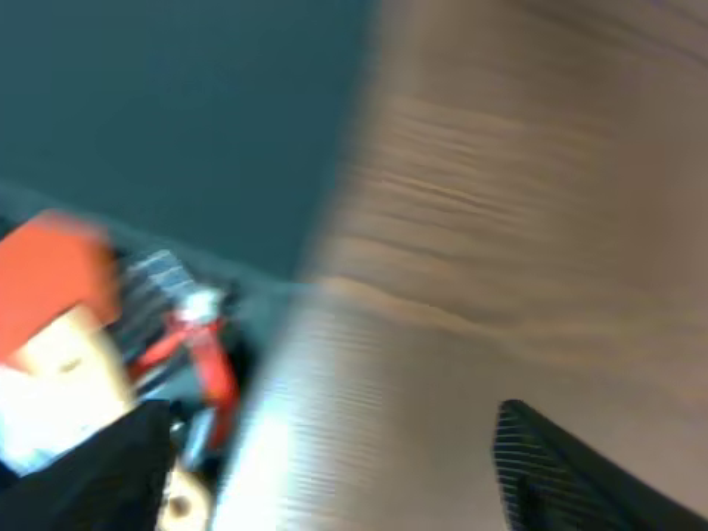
**From where the camera sits, does the spot at pixel [22, 36] lie nearer than the spot at pixel [18, 301]?**
Yep.

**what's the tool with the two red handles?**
looks like pliers

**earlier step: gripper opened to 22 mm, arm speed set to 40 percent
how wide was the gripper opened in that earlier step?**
22 mm

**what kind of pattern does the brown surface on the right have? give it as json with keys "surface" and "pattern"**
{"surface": "brown tabletop", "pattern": "wood grain"}

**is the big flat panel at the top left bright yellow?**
no, it's dark teal

